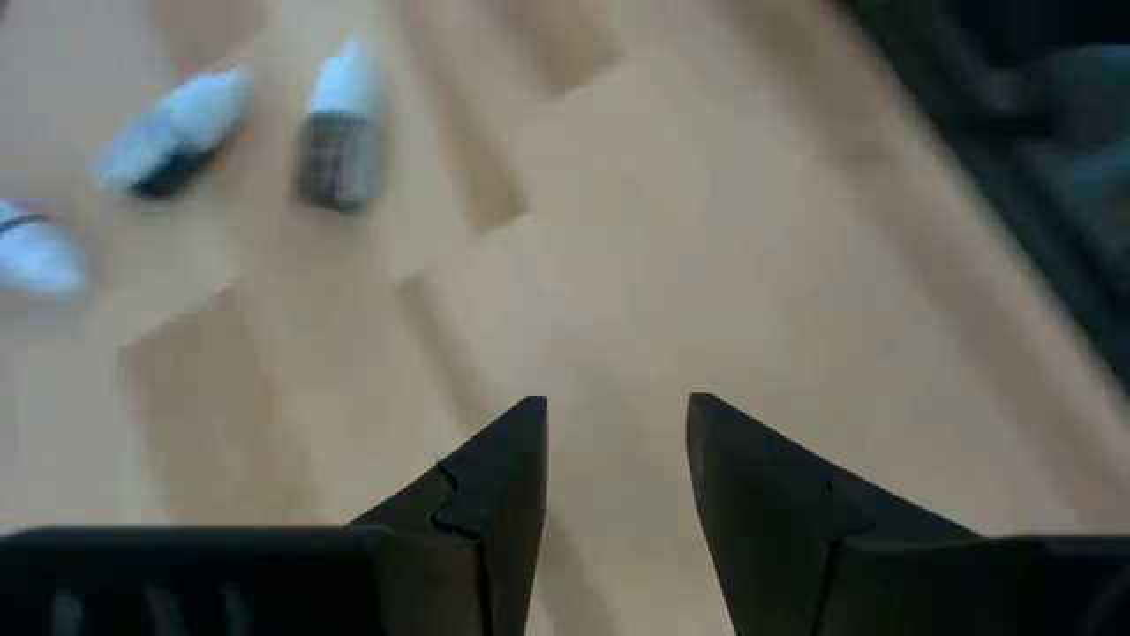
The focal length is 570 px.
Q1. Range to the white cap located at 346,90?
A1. ~15.5 centimeters

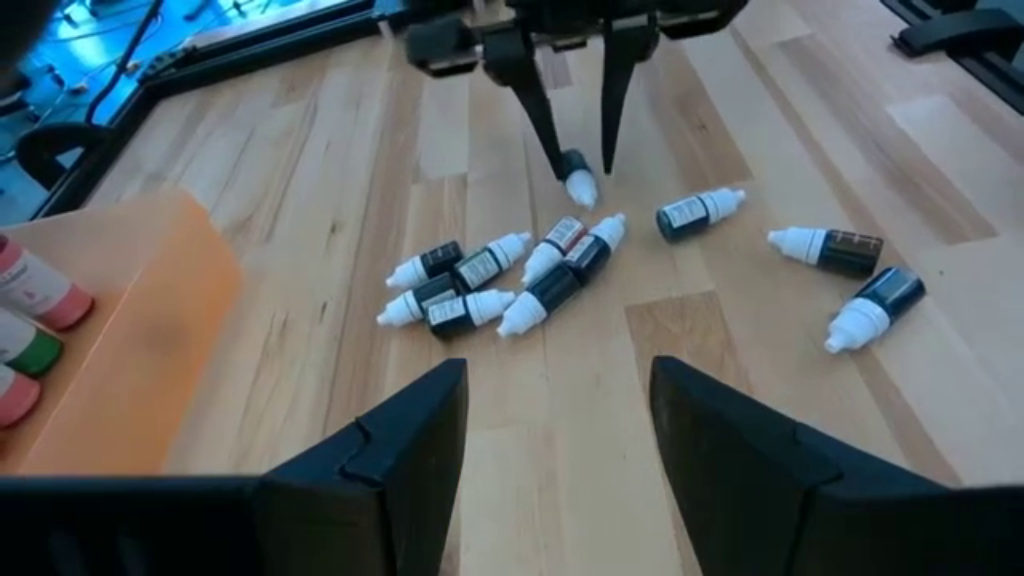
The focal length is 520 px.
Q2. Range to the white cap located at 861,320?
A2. ~21.7 centimeters

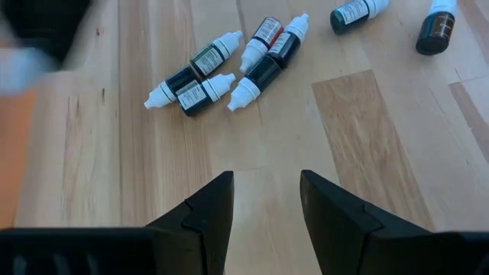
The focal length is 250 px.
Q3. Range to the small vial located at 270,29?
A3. ~19.2 centimeters

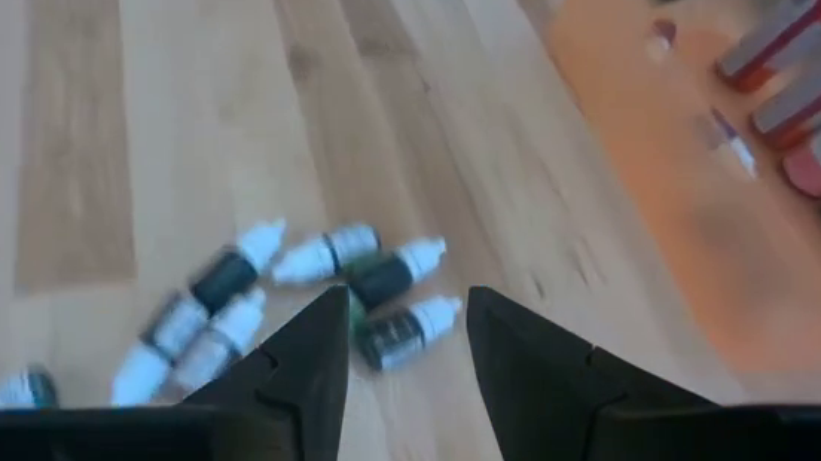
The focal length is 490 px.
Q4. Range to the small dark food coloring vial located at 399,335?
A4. ~19.5 centimeters

